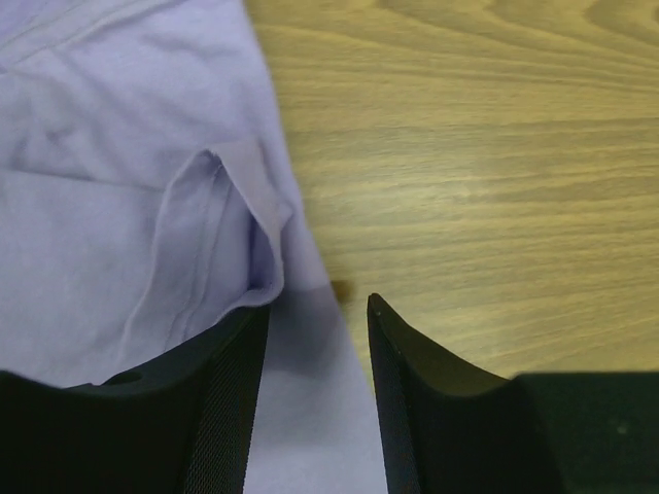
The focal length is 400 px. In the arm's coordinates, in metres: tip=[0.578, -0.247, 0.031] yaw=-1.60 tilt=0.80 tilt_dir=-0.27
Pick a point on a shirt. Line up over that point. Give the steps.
Shirt: pixel (102, 154)
Where the gripper would land: (314, 294)
Offset right in the image ≈ -0.069 m
Offset up in the image ≈ 0.050 m
Image right, in the arm's axes = (cos(yaw), sin(yaw)) = (cos(-1.60), sin(-1.60)) = (-0.029, -1.000)
Image up, in the arm's axes = (-sin(yaw), cos(yaw)) = (1.000, -0.029)
Move = offset right * image right + offset up * image up = -0.069 * (-0.029, -1.000) + 0.050 * (1.000, -0.029) = (0.052, 0.068) m
Target = tip + move = (0.578, -0.247) + (0.052, 0.068) = (0.630, -0.179) m
Length of the move = sqrt(0.052^2 + 0.068^2) = 0.086 m
Lined up before moving (within 0.02 m)? 0.086 >= 0.02, so no
